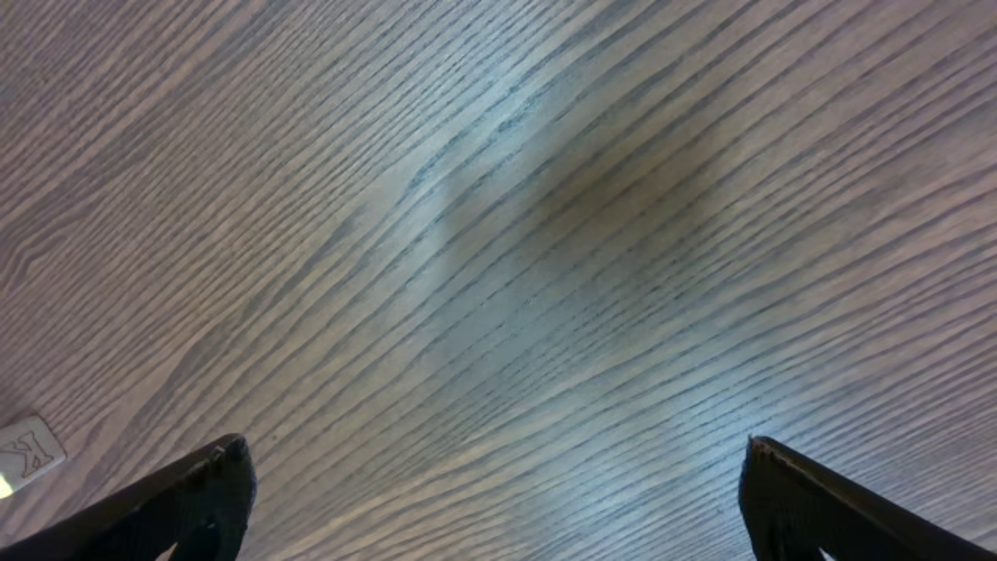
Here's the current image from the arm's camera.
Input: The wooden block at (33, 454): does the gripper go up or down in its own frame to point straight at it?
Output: down
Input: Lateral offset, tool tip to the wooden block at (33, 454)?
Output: left 25.0 cm
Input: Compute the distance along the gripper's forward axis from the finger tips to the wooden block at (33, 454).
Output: 13.3 cm
